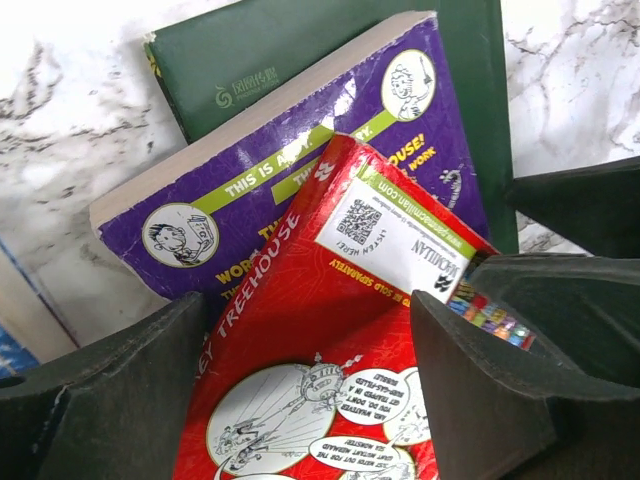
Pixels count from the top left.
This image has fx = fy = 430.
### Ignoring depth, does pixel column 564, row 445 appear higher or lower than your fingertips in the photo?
Lower.

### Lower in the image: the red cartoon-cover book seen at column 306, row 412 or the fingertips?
The red cartoon-cover book seen at column 306, row 412.

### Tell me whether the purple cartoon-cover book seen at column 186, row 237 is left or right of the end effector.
Left.

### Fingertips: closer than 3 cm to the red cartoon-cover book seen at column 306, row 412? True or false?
False.

